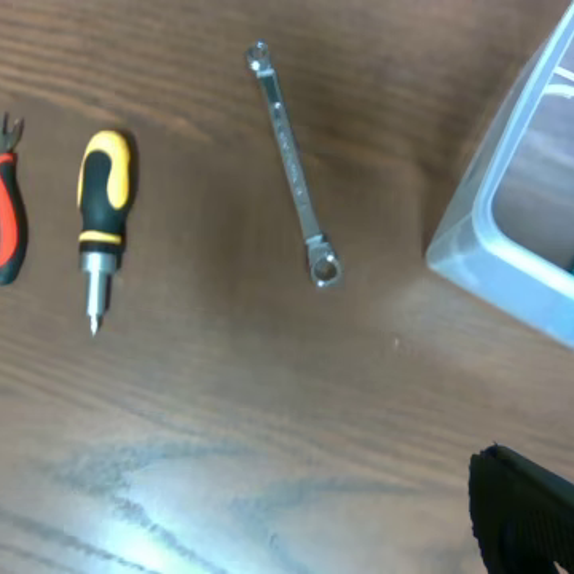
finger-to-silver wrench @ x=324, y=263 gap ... 23.7 centimetres
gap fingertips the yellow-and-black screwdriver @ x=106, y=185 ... 23.6 centimetres
